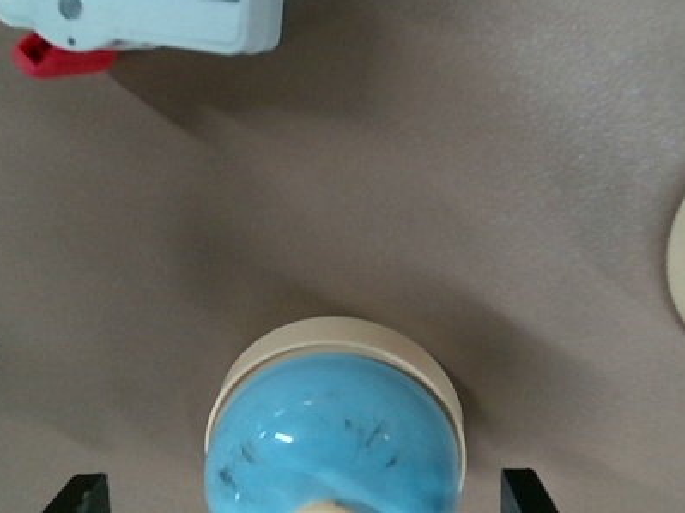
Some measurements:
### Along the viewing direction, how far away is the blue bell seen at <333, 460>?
13.4 cm.

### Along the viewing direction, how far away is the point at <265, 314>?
16.4 cm.

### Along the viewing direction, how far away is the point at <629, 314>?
15.6 cm.

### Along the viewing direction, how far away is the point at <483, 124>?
14.5 cm.

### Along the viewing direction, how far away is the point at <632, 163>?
14.5 cm.

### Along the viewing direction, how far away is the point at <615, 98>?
14.1 cm.

